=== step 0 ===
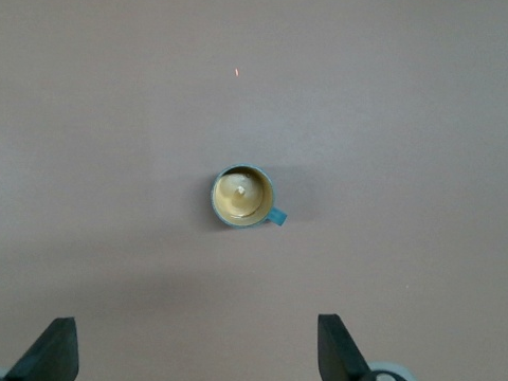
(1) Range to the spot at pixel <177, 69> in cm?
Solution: 60.6 centimeters
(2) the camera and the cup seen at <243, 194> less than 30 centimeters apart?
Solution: No
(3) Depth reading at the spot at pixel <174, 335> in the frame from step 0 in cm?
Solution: 62.2 centimeters
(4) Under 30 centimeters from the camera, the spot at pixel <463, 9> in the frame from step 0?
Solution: No
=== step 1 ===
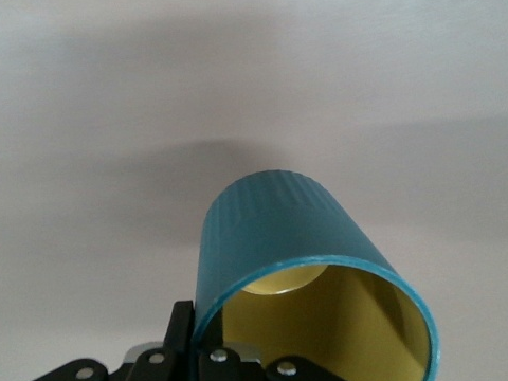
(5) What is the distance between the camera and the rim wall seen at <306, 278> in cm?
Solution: 24.4 centimeters
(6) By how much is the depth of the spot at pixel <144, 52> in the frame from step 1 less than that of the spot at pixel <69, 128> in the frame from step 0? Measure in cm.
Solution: 31.4 centimeters
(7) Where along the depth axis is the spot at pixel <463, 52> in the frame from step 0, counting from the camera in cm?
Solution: 63.8 centimeters
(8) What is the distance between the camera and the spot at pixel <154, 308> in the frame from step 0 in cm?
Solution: 61.9 centimeters
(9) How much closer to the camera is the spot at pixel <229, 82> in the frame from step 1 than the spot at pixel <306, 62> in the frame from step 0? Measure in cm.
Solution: 33.1 centimeters
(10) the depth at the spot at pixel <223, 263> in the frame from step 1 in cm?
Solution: 14.9 centimeters
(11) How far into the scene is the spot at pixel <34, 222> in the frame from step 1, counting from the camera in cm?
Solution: 34.8 centimeters
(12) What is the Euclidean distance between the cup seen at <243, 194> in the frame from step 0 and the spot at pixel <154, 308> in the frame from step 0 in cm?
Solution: 21.9 centimeters
